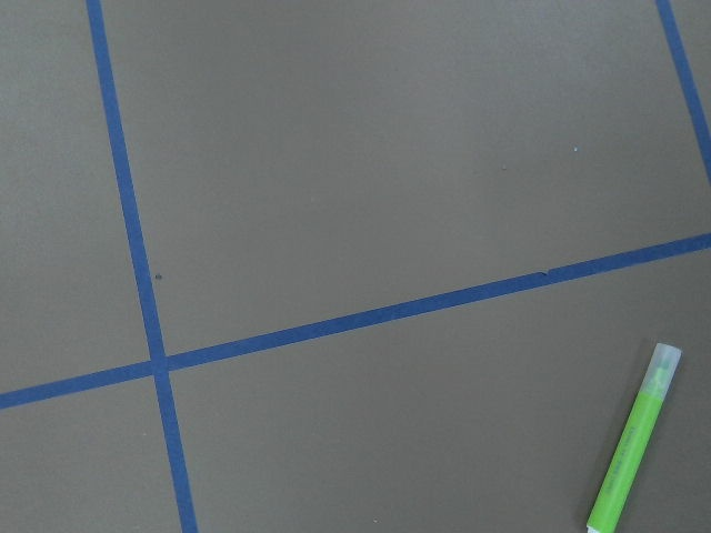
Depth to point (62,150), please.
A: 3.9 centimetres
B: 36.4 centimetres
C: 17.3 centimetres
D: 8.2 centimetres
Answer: B
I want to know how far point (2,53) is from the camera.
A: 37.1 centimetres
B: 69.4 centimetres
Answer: A
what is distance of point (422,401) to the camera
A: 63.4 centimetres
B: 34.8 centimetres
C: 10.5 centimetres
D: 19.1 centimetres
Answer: B
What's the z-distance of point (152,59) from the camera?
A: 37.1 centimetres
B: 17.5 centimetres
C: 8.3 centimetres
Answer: A
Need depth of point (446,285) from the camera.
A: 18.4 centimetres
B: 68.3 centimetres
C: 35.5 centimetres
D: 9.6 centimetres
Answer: C
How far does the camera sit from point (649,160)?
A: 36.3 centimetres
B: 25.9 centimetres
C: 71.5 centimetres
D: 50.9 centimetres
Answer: A
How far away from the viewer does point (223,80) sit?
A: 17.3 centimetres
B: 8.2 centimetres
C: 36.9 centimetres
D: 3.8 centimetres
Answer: C
